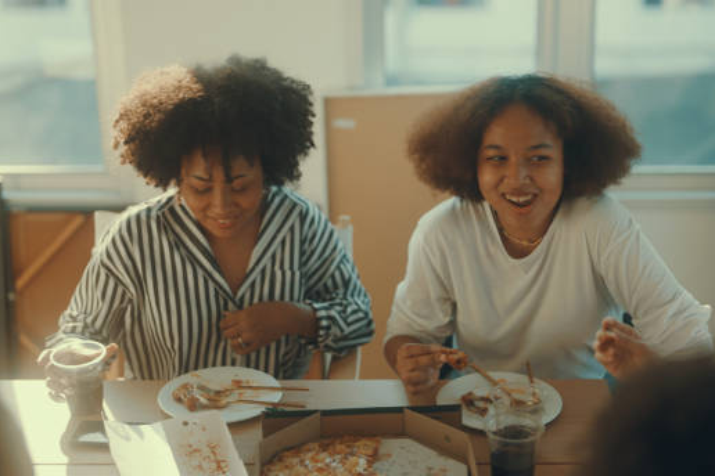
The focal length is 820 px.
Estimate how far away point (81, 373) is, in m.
1.476
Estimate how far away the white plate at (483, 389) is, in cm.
154.4
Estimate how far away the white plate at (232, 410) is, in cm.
154.6
